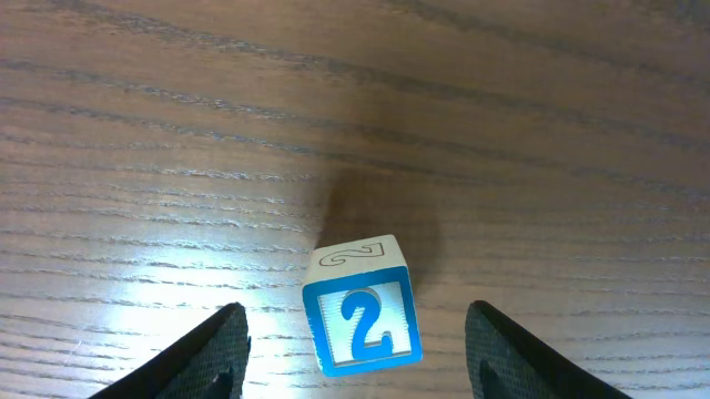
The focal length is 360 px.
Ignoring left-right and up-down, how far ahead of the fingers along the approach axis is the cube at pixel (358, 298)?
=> 0.006 metres
